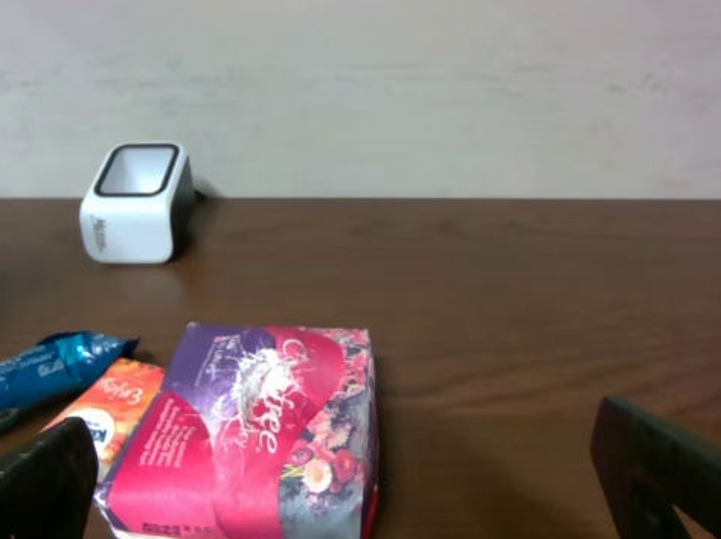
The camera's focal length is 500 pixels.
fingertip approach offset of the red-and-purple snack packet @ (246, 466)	3.6 in
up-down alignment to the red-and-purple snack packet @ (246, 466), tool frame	Down 3.9 in
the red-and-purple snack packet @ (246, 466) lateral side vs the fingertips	Left
